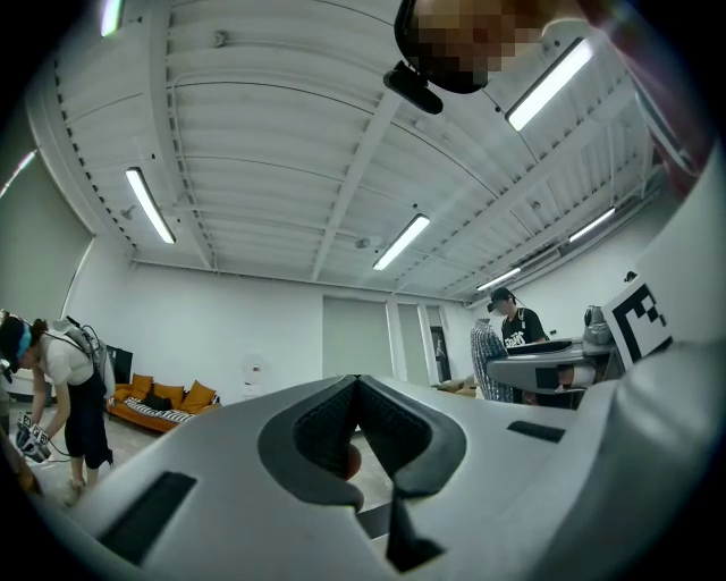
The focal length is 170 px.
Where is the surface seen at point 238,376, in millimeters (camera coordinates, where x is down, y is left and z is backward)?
(1271, 1779, -2080)

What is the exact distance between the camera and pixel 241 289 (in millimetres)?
2582

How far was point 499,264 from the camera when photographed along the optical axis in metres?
3.059

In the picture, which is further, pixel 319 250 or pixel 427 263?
pixel 427 263

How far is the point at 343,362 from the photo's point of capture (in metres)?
2.899

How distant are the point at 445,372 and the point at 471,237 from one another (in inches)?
126.04

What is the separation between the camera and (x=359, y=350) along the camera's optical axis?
3.134 m

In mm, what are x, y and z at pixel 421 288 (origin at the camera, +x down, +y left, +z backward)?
(-50, -1553, -4087)

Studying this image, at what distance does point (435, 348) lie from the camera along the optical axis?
3.845 metres

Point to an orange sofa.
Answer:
(166, 401)

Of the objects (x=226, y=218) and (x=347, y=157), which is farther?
(x=226, y=218)

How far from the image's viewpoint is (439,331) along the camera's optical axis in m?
4.137

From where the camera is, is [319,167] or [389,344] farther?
[389,344]

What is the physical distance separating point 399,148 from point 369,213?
2.750ft

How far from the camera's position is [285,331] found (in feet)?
8.645

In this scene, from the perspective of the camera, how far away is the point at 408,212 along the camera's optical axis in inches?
77.87

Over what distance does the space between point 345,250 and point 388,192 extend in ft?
3.781

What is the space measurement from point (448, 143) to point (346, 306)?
299.0 centimetres
